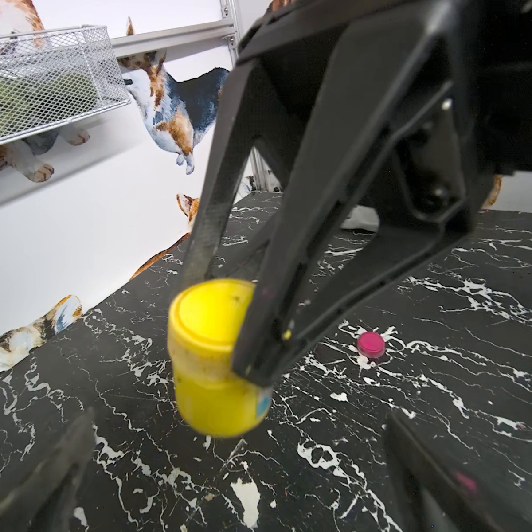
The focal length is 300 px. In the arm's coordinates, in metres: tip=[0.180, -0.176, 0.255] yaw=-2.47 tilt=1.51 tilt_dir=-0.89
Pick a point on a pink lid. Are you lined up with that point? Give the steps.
Pink lid: at (369, 344)
Spot straight below the gripper: (241, 427)
Error right in the picture ≈ 0.123 m
Error up in the picture ≈ 0.228 m
Picture right, in the arm's axes = (cos(yaw), sin(yaw)) = (cos(-2.47), sin(-2.47)) = (-0.783, -0.622)
Picture up, in the arm's axes = (-sin(yaw), cos(yaw)) = (0.622, -0.783)
Move = error right × picture right + error up × picture up = 0.123 × (-0.783, -0.622) + 0.228 × (0.622, -0.783) = (0.046, -0.255) m
Target = tip + move = (0.180, -0.176) + (0.046, -0.255) = (0.226, -0.431) m
Length of the move = √(0.046² + (-0.255)²) = 0.259 m
Lined up (within 0.02 m)? 0.259 ≥ 0.02, so no
